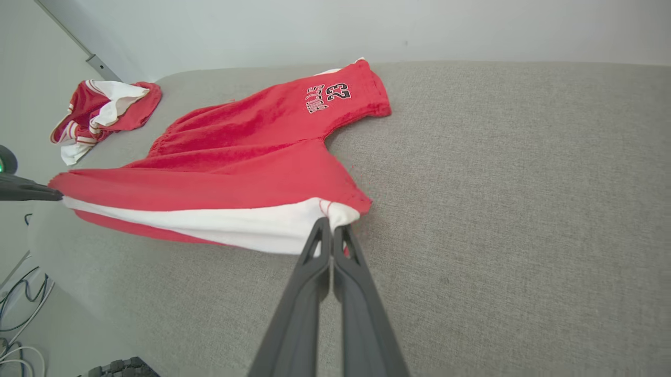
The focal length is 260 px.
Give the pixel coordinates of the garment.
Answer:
[210, 173]

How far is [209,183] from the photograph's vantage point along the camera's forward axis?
23.1 cm

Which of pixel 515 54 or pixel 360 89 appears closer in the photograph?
pixel 360 89

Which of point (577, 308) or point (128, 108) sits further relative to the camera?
point (128, 108)

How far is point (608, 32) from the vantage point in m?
0.414

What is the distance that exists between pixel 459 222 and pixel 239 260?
0.207m

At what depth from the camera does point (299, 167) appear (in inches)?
9.99

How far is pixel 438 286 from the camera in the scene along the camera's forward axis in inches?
7.66

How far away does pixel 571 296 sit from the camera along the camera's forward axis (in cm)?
17.0

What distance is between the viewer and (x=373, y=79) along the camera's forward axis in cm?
33.9

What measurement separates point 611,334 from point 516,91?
0.809 ft

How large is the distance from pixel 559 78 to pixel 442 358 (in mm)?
329

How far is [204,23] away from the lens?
753mm

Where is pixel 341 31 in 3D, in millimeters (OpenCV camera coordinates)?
(21, -381, 617)

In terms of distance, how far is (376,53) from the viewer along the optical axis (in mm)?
631

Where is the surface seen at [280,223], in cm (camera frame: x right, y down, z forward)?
(-3.1, 2.1, 15.5)

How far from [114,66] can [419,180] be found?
1.521 m

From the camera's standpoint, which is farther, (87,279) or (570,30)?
(570,30)
